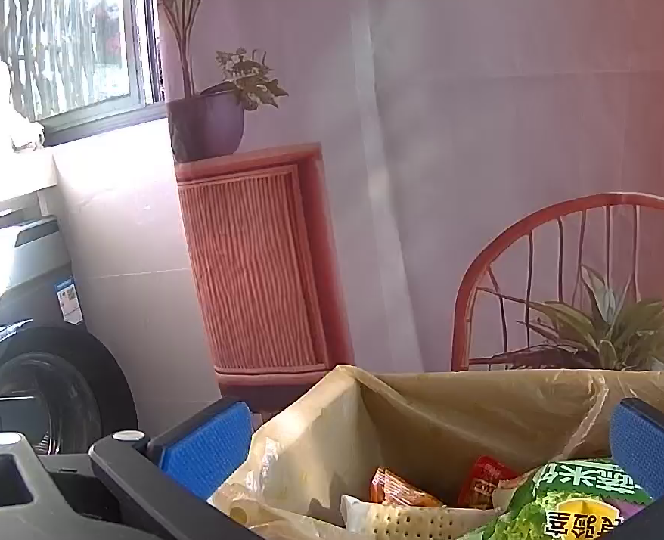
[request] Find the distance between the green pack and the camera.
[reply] ~25.7 cm.
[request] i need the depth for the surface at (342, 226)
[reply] ~66.4 cm.
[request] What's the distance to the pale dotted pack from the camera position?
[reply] ~33.1 cm.
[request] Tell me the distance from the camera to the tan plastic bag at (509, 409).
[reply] ~40.4 cm.
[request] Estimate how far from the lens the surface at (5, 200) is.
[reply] ~103.8 cm.
